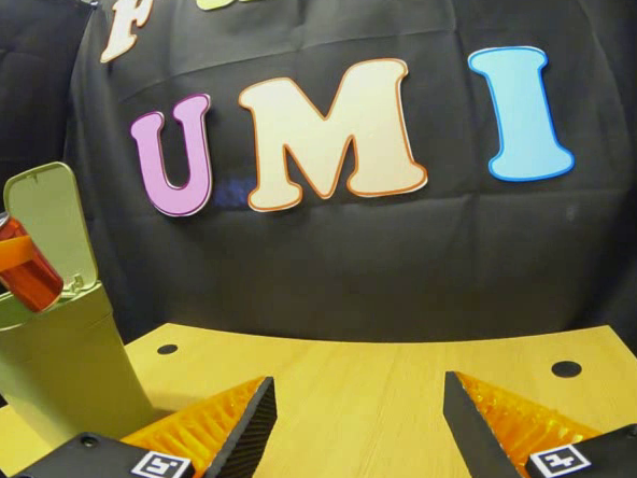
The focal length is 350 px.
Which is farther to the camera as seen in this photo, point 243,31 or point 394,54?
point 243,31

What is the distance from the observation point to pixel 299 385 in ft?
1.94

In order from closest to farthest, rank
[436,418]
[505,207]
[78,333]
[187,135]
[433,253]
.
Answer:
[78,333], [436,418], [505,207], [433,253], [187,135]

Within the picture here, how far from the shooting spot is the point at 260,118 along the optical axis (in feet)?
2.34

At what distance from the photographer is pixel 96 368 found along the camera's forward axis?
367 mm

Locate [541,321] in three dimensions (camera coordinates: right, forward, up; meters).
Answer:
(0.479, 0.609, -0.212)

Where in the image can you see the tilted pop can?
(24, 273)

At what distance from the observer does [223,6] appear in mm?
682

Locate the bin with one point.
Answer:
(58, 362)

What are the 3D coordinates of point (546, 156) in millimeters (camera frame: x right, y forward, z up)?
(440, 540, 181)

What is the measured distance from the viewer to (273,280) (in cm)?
79.0

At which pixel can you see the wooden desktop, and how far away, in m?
[370,475], 0.351 m

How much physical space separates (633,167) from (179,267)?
112.9cm

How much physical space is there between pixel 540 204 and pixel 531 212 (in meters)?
0.03

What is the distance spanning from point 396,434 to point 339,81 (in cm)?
75.2

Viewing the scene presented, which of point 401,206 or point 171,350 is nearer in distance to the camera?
point 401,206

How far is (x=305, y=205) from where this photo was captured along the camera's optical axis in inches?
28.59

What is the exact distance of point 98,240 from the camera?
0.96 metres

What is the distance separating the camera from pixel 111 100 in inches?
33.06

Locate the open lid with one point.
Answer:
(50, 233)

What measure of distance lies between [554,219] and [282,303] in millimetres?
638
